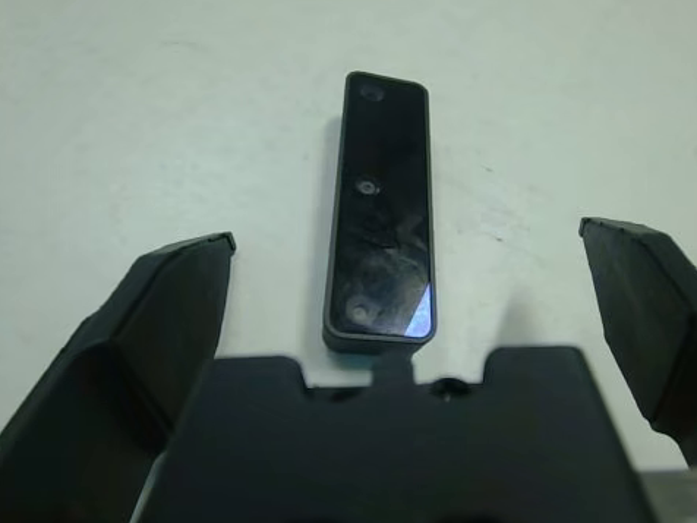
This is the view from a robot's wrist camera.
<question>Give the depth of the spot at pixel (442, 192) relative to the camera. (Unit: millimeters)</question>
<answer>144mm.</answer>
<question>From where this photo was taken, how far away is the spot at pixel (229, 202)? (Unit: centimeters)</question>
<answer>13.2cm.</answer>
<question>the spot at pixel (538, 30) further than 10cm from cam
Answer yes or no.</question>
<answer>Yes.</answer>
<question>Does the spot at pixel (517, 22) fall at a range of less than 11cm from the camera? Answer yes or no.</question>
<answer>No.</answer>
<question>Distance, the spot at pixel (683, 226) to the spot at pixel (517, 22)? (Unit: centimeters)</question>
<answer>12.0cm.</answer>
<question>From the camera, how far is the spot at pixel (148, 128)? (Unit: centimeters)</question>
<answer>14.0cm.</answer>
